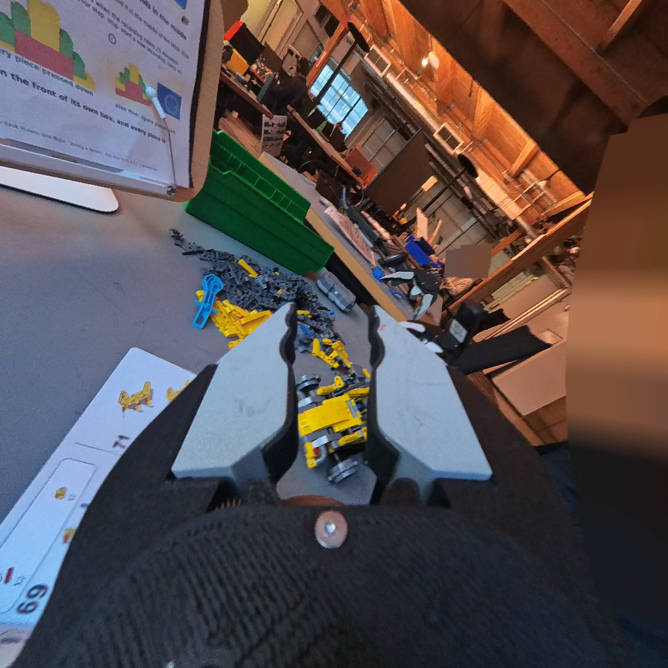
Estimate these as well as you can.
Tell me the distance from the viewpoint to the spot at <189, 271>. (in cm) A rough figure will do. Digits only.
38
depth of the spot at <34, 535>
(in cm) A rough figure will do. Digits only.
14
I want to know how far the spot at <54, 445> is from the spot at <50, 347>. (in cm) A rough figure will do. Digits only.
8
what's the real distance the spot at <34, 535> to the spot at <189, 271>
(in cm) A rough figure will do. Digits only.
31
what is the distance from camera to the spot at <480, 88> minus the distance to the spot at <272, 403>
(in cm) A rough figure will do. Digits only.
466
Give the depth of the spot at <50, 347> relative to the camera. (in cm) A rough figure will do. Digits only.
21
